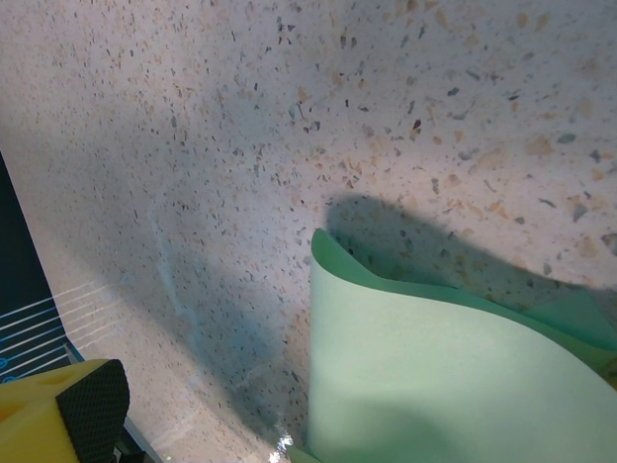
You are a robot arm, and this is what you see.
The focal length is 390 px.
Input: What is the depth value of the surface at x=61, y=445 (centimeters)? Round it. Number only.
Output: 7
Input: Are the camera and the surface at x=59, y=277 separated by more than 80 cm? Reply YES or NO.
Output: NO.
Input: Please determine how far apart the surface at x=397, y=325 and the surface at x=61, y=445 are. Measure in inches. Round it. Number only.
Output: 3
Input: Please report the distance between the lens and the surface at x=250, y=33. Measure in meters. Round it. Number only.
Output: 0.12
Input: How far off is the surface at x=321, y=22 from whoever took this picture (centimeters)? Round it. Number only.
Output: 10
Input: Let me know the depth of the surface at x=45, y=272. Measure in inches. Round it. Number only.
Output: 21
